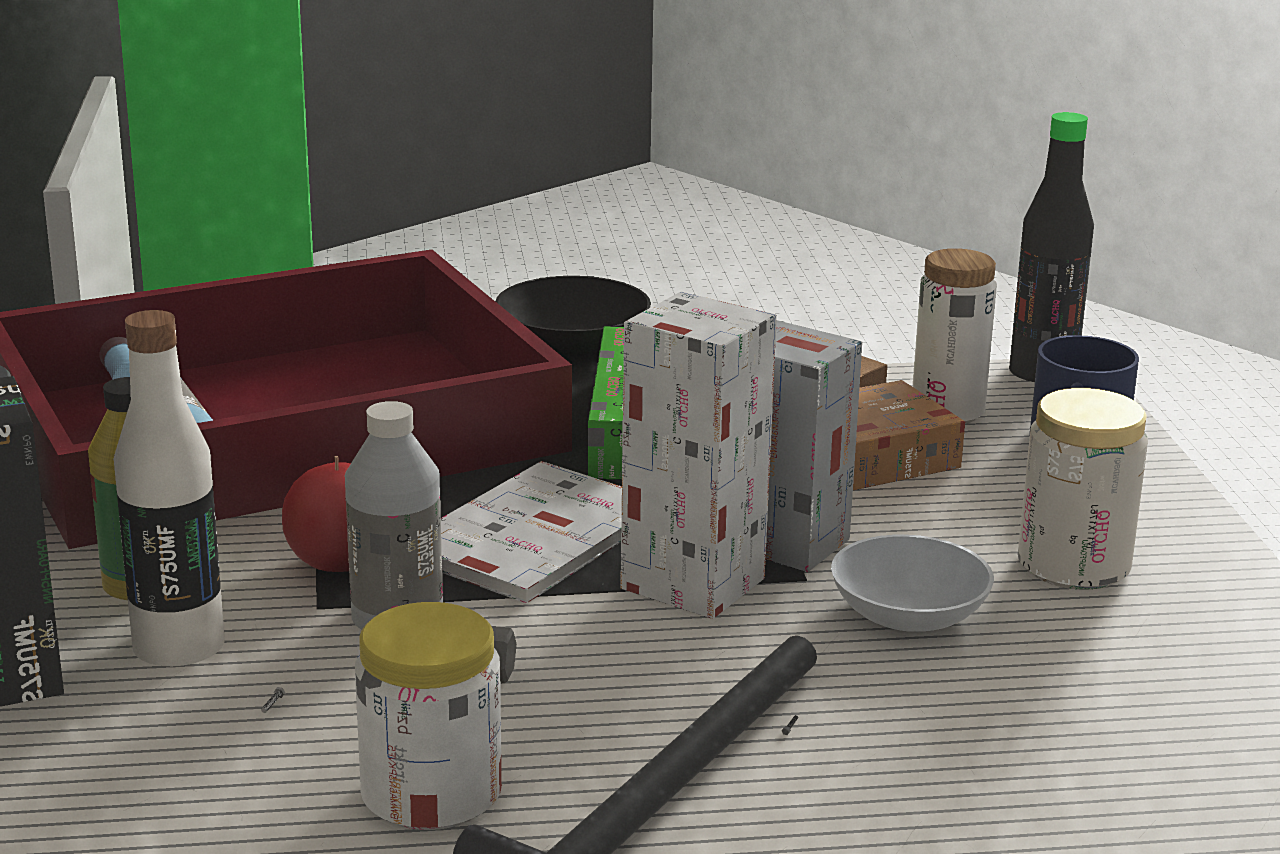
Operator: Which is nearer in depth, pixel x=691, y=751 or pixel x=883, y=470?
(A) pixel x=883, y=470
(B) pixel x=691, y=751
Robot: (B) pixel x=691, y=751
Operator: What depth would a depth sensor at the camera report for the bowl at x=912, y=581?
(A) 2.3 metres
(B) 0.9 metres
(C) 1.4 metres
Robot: (C) 1.4 metres
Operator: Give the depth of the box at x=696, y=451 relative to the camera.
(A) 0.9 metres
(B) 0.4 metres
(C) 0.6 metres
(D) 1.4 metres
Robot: (D) 1.4 metres
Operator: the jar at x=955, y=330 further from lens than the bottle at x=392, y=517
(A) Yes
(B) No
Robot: (A) Yes
